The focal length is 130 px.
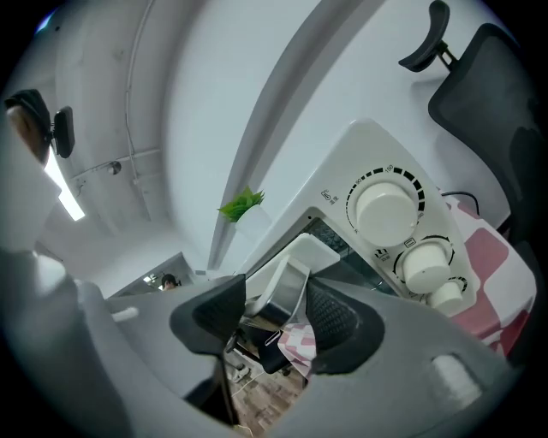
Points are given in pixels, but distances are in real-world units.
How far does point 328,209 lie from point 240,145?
0.713m

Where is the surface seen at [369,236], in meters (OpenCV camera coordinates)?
(0.058, 0.013, 0.069)

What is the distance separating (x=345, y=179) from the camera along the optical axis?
0.075m

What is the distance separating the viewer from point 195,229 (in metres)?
1.587

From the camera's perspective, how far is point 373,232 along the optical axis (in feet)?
0.217

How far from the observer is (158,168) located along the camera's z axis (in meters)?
1.541

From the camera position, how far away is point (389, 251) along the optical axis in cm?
7.6

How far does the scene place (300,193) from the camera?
0.317ft

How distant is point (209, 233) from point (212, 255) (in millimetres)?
593

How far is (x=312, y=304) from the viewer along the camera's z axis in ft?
0.266

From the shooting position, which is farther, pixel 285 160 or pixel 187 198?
pixel 187 198

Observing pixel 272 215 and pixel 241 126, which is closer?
pixel 241 126

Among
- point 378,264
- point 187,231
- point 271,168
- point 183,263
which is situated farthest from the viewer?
point 183,263

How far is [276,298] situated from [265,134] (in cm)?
80.9

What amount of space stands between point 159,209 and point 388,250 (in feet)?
10.405

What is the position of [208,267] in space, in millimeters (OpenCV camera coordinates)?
(-1192, 923, 2081)

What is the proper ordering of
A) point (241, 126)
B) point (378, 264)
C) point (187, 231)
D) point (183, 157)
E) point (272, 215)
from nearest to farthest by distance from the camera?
point (378, 264) → point (241, 126) → point (272, 215) → point (183, 157) → point (187, 231)

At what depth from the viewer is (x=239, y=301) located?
0.084m

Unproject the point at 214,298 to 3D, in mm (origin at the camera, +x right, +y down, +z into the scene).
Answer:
(-34, 46, 62)

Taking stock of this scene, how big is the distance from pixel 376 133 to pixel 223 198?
984 mm

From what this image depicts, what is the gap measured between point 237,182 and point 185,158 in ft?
2.202

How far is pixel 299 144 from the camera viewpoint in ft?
2.004
